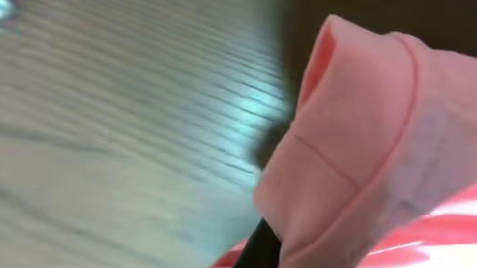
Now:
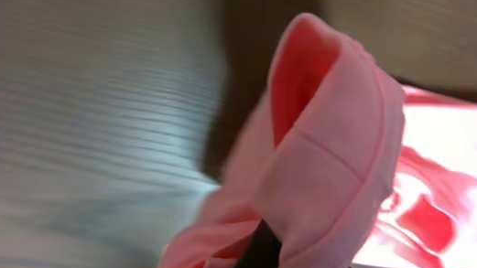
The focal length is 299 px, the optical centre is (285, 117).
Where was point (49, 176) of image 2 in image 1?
[197, 183]
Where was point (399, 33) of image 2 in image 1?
out of view
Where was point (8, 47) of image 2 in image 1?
[180, 22]
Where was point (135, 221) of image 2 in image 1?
hidden
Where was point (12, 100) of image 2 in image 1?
[173, 89]
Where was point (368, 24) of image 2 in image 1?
out of view
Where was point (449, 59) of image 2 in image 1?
out of view
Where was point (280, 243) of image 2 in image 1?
on the gripper
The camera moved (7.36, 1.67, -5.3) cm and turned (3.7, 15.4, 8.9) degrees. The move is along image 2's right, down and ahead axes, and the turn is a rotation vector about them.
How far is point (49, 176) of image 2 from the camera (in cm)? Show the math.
Same point in image 1: (197, 183)
Lens distortion: small
Without the rotation = (197, 183) rotated by (-3.7, -15.4, -8.9) degrees = (112, 235)
Parallax in x = 112 − 49 = 63 px
Pixels from centre = 112 − 285 = -173 px
Depth = (focal length × move right − pixels from centre × move ahead) / parallax = (299 × 7.36 − (-173) × (-5.3)) / 63 = (2200.64 − 916.9) / 63 = 1283.74 / 63 = 20.4 cm
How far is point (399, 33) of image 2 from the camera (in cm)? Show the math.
Same point in image 1: out of view, so can't triangulate
Depth ≈ 21.2 cm
